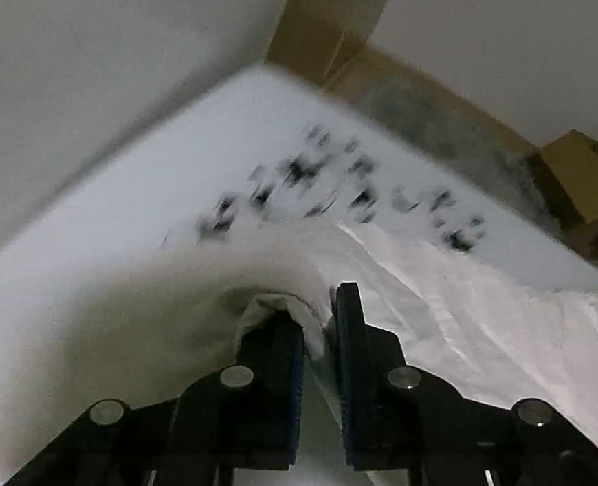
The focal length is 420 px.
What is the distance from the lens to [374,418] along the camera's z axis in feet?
0.244

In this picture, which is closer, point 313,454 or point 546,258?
point 313,454

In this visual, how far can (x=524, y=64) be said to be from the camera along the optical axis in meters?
1.378

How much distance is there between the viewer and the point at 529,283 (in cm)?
44.5

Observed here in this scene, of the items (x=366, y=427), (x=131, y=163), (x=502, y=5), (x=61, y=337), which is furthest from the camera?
(x=502, y=5)

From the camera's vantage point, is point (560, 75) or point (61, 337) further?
point (560, 75)

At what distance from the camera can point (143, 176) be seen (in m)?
0.354

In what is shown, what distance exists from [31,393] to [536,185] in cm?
157.3

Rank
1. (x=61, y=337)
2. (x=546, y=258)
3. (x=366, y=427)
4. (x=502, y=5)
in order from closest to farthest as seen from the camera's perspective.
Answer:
(x=366, y=427), (x=61, y=337), (x=546, y=258), (x=502, y=5)

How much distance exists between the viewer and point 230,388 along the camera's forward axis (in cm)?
8.0

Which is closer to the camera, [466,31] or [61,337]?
[61,337]

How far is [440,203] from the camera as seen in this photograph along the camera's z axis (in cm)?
47.3

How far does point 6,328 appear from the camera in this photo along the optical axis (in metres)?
0.231

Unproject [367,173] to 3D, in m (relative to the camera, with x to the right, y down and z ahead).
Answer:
(0.075, -0.076, 0.457)

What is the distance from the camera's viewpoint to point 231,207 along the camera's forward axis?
36.5 centimetres

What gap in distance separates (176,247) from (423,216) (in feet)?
0.863

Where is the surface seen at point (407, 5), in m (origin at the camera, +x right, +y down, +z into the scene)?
(0.424, -0.921, 1.427)

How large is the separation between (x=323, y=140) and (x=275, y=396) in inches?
16.36

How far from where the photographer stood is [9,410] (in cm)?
20.1

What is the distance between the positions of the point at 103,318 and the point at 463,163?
1244mm

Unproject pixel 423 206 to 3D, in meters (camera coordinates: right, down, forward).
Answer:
(0.138, -0.039, 0.458)

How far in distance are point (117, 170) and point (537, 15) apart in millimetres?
1580

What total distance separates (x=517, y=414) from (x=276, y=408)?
1.77 inches
